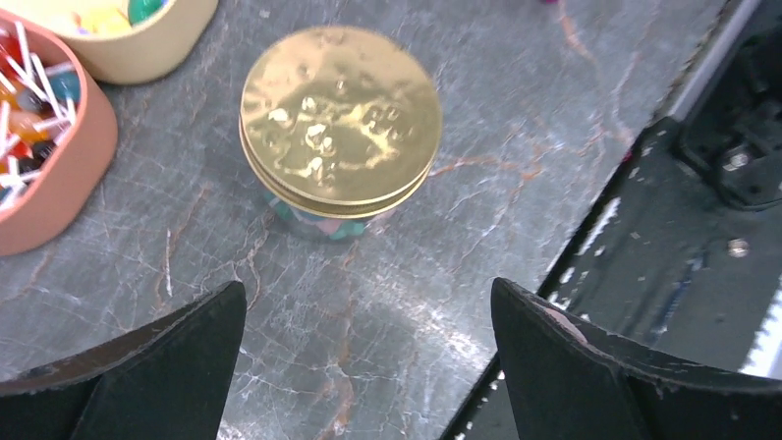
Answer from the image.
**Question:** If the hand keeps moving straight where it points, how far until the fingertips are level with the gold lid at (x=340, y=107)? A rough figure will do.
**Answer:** 7 cm.

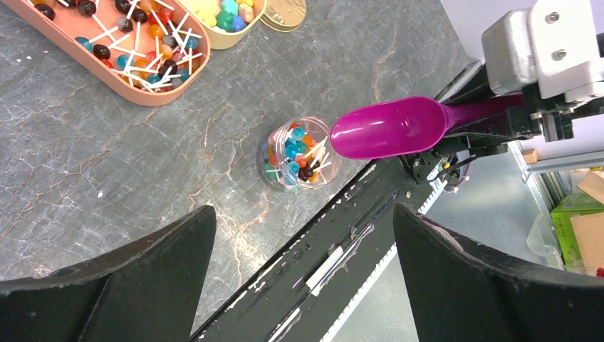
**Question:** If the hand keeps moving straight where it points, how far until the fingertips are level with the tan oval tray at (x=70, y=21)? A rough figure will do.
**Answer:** 21 cm.

